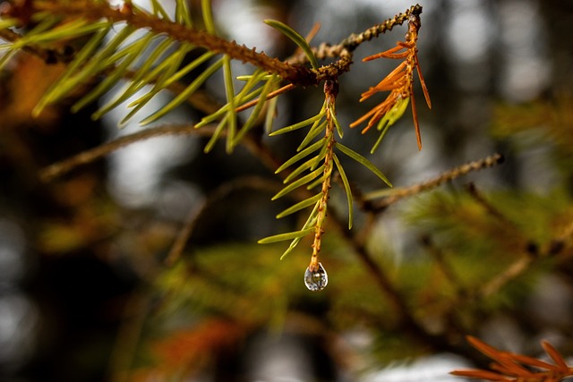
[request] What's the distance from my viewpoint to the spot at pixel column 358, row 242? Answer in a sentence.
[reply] The range from the camera to the spot at pixel column 358, row 242 is 21.4 cm.
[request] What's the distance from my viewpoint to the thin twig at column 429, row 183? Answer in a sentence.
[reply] The range from the camera to the thin twig at column 429, row 183 is 17.9 cm.
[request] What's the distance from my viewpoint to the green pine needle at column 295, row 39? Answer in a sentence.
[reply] The range from the camera to the green pine needle at column 295, row 39 is 13.0 cm.
